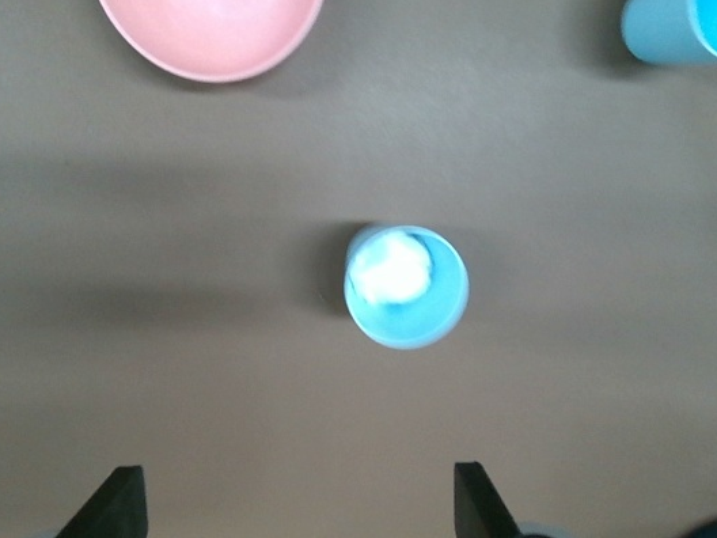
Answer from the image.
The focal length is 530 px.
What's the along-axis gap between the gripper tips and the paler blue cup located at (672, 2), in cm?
About 17.4 centimetres
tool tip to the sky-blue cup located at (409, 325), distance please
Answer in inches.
About 8.4 inches
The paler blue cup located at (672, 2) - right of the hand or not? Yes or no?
Yes
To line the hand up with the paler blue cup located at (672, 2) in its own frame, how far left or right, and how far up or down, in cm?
Right by 21.6 centimetres, then up by 20.9 centimetres
